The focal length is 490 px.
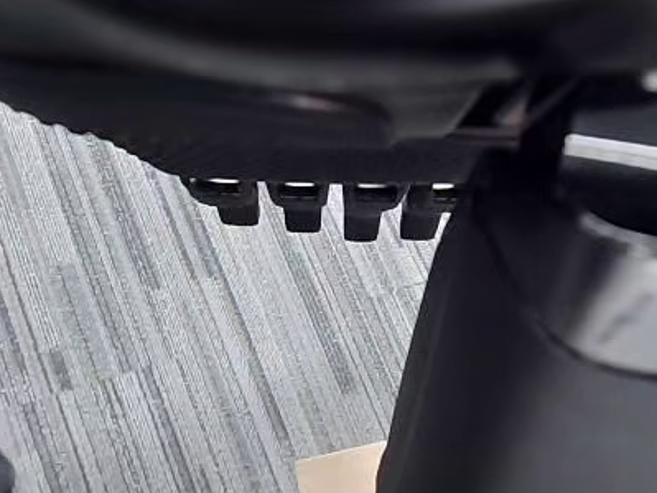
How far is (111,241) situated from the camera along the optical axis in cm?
61.6

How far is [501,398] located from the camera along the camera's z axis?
0.048m

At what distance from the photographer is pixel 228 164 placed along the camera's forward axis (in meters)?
0.076

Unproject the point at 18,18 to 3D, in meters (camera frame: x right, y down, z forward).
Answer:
(-0.027, -0.020, 0.046)

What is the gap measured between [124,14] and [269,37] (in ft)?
0.041

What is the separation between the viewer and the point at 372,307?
29.88 inches

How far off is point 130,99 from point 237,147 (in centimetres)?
1.4

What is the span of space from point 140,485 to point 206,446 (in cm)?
8.0

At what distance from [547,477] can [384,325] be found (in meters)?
0.720

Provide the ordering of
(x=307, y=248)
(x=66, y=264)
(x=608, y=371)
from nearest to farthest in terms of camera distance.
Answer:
(x=608, y=371) < (x=66, y=264) < (x=307, y=248)

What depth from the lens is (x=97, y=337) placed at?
1.855 feet

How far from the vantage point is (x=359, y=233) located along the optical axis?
128mm

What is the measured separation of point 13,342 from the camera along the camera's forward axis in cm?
52.7

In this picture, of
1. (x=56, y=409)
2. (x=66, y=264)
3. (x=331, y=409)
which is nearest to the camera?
(x=56, y=409)

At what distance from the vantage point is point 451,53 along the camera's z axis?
1.79 inches

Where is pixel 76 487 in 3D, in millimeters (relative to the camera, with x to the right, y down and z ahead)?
(-260, 249, 497)

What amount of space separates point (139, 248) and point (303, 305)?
232mm

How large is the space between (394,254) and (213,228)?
0.303 m

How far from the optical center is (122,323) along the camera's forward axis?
0.584 m

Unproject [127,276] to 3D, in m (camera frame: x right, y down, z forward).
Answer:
(-0.246, 0.038, 0.610)

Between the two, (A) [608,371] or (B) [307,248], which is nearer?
(A) [608,371]

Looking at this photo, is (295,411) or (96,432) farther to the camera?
(295,411)

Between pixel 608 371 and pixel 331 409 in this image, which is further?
pixel 331 409
